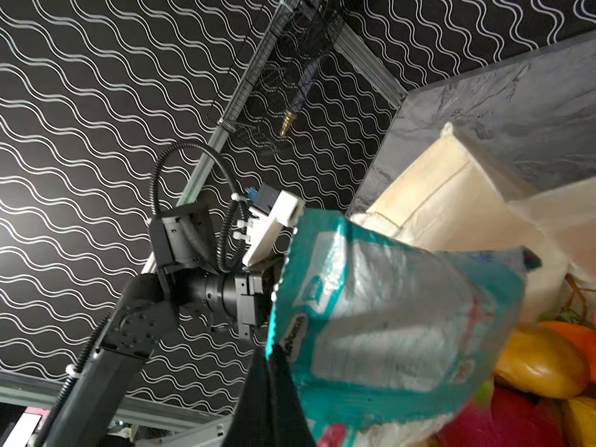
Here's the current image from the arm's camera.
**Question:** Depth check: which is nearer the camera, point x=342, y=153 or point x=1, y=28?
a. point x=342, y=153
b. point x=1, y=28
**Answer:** b

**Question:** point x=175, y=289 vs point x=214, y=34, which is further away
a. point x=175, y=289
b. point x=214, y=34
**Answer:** b

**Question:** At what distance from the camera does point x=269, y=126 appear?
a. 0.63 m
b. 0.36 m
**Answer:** a

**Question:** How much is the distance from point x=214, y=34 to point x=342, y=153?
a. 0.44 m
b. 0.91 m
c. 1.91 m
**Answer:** a

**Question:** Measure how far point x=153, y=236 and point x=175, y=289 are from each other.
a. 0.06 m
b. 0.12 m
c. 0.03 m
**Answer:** a

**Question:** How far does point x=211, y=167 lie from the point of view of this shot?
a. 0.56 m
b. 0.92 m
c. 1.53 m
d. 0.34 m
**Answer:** a

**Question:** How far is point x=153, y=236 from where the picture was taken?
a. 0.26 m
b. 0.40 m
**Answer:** a

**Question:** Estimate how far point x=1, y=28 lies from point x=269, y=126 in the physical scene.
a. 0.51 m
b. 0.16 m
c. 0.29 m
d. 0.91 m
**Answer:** a

